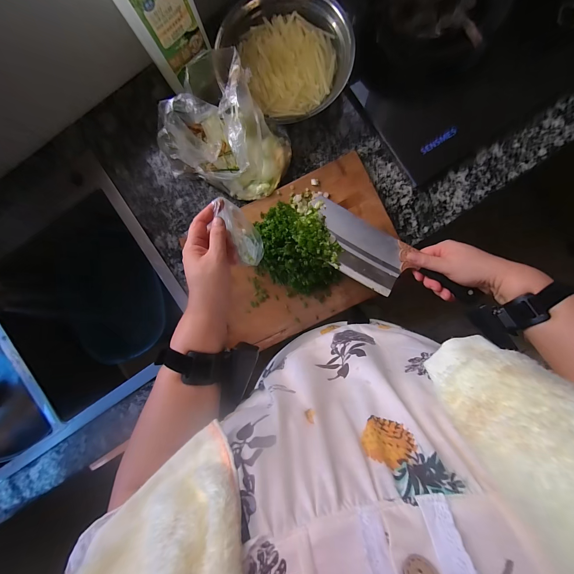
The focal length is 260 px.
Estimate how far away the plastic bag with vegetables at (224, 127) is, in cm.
42.9
